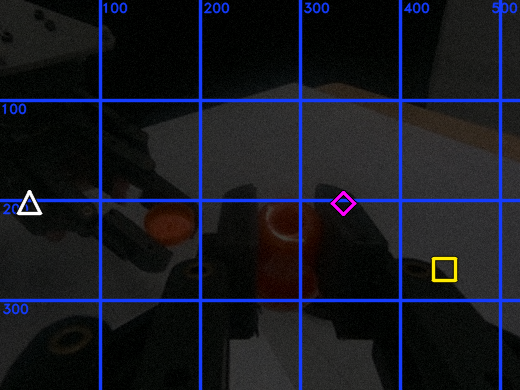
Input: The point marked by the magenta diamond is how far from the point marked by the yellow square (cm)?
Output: 20.7 centimeters
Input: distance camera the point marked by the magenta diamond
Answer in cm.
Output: 9.3 centimeters
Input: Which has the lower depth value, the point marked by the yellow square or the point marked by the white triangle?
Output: the point marked by the white triangle
